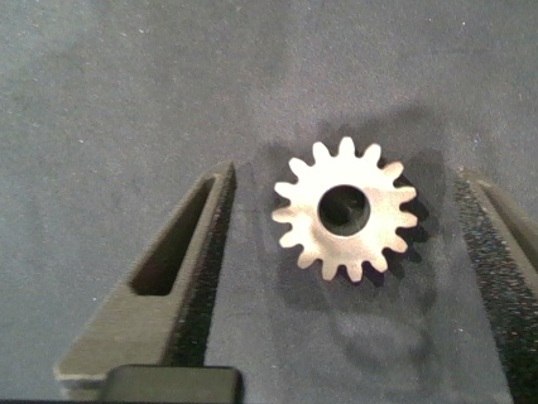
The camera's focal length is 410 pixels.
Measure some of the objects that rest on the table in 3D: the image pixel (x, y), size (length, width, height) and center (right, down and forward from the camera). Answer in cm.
1. metal gear: [344, 208]; [3.9, 3.8, 2.7]; [2.3, 0.1, 12.7] cm

